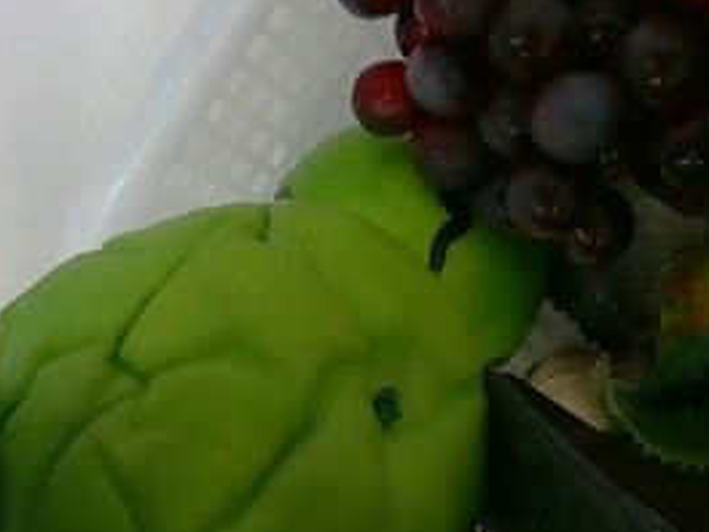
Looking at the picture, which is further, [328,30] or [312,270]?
[328,30]

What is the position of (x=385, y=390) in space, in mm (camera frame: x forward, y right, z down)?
(123, 3, 14)

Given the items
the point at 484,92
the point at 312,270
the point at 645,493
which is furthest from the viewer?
the point at 484,92

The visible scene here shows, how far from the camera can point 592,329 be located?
33.5 centimetres

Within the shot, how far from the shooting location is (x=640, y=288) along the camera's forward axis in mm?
326

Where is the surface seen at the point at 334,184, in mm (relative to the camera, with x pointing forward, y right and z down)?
(286, -6, -22)

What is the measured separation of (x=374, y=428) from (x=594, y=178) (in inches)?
5.94

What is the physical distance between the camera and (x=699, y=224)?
31.0cm

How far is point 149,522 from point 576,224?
165 millimetres

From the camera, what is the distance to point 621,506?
0.318 feet

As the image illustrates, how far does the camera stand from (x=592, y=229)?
0.845 feet

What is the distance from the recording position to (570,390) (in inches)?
12.06

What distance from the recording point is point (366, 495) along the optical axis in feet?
0.383

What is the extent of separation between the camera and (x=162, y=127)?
10.77 inches

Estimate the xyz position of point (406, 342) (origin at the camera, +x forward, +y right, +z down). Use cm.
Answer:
(12.7, 0.6, 0.9)

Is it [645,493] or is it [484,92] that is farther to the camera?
[484,92]

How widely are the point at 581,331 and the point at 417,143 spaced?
100 millimetres

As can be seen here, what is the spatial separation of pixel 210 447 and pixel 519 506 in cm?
4.1

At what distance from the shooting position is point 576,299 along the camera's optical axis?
13.16 inches

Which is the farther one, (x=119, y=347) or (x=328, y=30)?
(x=328, y=30)

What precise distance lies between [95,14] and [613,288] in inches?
8.29

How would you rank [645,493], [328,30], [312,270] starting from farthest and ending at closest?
[328,30]
[312,270]
[645,493]

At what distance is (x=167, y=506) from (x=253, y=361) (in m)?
0.018
